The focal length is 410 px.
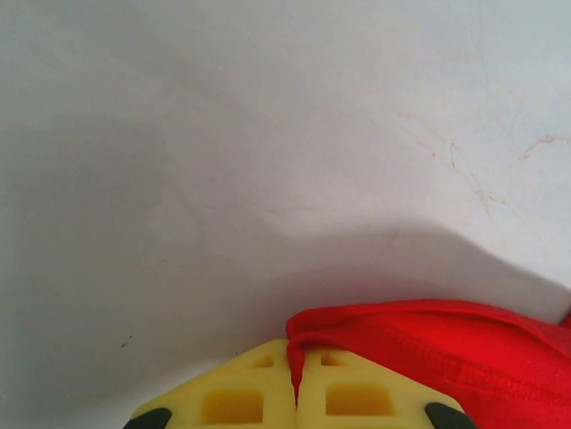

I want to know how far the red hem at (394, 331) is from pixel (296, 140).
2.5 inches
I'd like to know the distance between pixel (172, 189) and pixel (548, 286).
5.7 inches
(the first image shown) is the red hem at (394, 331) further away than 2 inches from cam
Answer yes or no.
yes
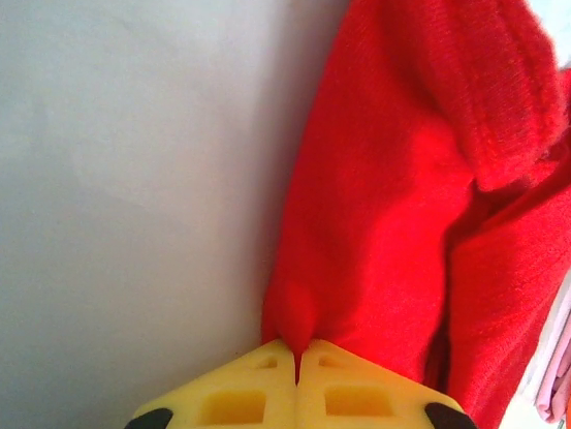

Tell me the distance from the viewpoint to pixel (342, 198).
3.1 inches
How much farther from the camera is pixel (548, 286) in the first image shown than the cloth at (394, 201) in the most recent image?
2.9 inches
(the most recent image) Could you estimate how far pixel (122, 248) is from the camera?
2.4 inches
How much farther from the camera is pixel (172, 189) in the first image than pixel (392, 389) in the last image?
0.9 inches
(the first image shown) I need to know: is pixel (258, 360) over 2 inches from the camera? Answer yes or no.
yes
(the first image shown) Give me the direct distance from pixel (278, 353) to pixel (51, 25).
3.1 inches
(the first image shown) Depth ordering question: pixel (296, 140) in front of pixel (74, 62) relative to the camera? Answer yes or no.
no
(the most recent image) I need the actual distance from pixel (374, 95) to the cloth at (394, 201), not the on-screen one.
0.8 inches
